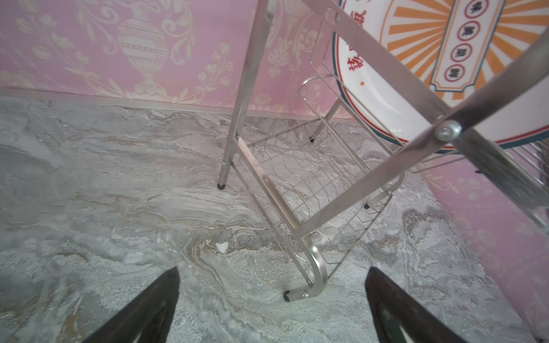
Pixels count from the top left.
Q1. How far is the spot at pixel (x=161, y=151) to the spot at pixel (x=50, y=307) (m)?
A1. 0.25 m

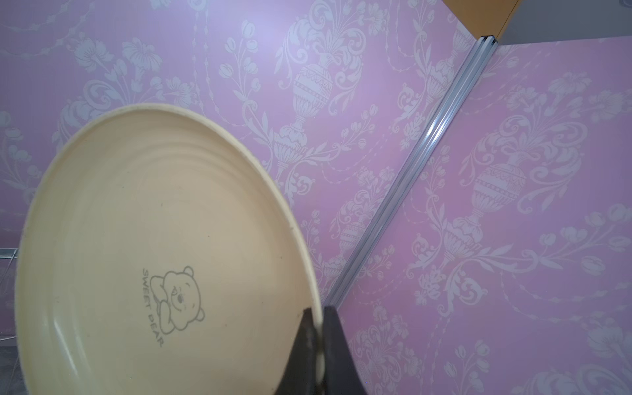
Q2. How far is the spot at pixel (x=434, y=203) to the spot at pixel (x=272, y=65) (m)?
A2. 0.46 m

